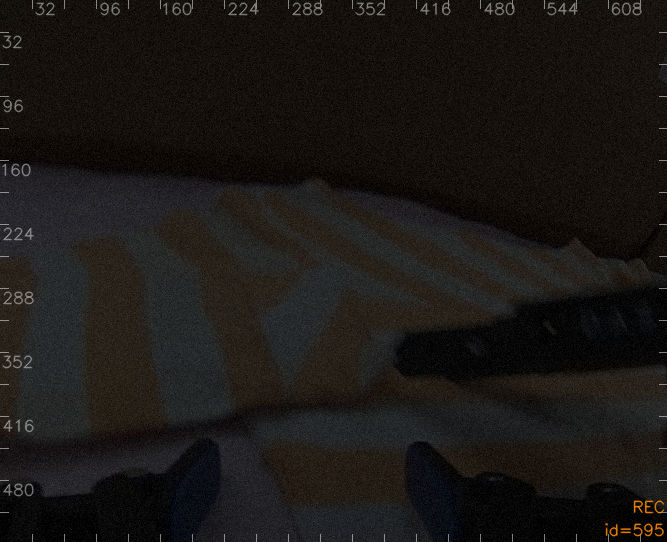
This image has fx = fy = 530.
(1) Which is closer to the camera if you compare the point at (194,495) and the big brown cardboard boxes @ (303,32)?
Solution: The point at (194,495)
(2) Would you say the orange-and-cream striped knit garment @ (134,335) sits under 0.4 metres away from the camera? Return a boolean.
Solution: True
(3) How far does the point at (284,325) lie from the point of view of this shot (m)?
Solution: 0.214 metres
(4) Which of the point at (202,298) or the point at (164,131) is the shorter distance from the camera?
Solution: The point at (202,298)
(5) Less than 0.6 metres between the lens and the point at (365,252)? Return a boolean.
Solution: True
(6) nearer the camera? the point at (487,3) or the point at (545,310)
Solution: The point at (545,310)
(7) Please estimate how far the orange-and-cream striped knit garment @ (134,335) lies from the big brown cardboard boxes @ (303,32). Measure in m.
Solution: 0.243 metres
